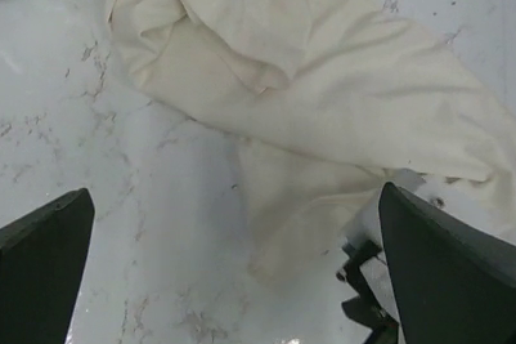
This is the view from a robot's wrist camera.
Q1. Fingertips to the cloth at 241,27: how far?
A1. About 26.8 centimetres from the cloth at 241,27.

